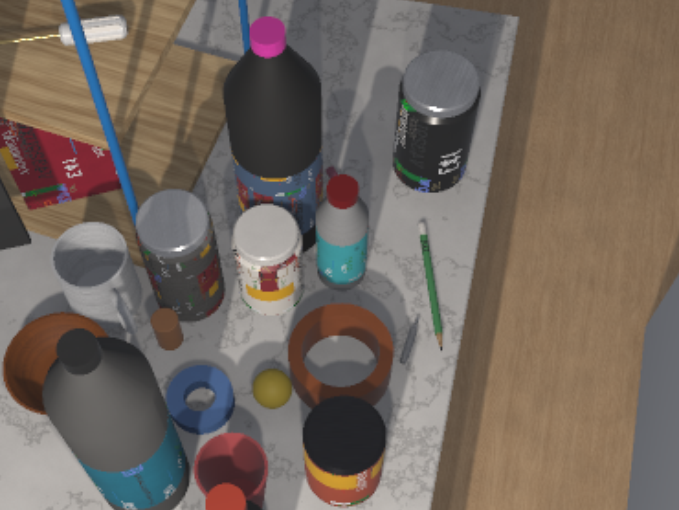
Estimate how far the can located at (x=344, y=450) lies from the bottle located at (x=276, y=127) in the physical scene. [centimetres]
28.7cm

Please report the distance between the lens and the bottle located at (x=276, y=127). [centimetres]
93.0cm

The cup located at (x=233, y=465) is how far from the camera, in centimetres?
98.6cm

